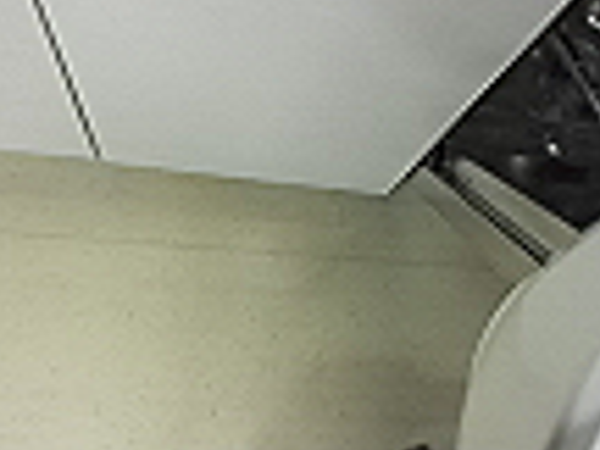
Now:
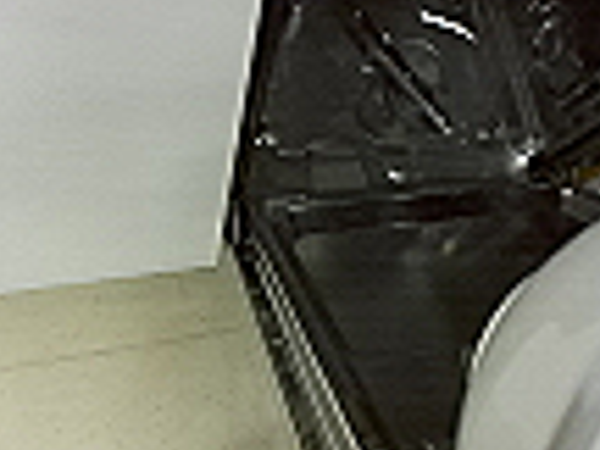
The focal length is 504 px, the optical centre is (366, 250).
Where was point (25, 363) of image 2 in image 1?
[208, 246]
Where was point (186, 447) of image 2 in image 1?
[327, 350]
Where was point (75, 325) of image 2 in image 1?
[252, 224]
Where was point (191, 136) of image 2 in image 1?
[486, 38]
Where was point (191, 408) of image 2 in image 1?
[336, 318]
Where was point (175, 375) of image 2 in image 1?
[326, 286]
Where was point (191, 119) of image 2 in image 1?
[499, 20]
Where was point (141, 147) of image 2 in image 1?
[443, 40]
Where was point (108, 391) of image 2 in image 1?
[271, 287]
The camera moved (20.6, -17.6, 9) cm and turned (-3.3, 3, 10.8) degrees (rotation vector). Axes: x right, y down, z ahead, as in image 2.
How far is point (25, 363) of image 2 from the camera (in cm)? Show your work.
Same point in image 1: (208, 246)
Lens distortion: small
Without the rotation = (208, 246) rotated by (3.3, -3, -10.8) degrees = (178, 250)
Disparity in x = 178 − 25 = 153 px
Pixels from centre = 178 − 366 = -188 px
Depth = (focal length × move right − pixels from centre × move ahead) / disparity = (504 × 20.6 − (-188) × 9) / 153 = (10382.4 − (-1692)) / 153 = 12074.4 / 153 = 78.9 cm
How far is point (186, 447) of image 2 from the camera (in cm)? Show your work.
Same point in image 1: (327, 350)
Lens distortion: small
Without the rotation = (327, 350) rotated by (3.3, -3, -10.8) degrees = (318, 329)
Disparity in x = 318 − 186 = 132 px
Pixels from centre = 318 − 366 = -48 px
Depth = (focal length × move right − pixels from centre × move ahead) / disparity = (504 × 20.6 − (-48) × 9) / 132 = (10382.4 − (-432)) / 132 = 10814.4 / 132 = 81.9 cm
